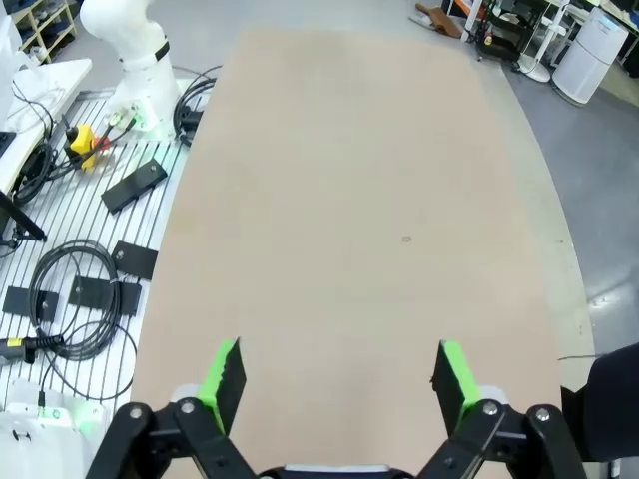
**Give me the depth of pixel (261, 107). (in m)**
0.625

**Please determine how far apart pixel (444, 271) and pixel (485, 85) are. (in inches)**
90.6

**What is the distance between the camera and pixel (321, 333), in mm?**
442

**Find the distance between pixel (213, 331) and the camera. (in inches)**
17.0

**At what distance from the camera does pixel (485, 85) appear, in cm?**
217.4

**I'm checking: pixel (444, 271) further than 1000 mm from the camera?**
No.

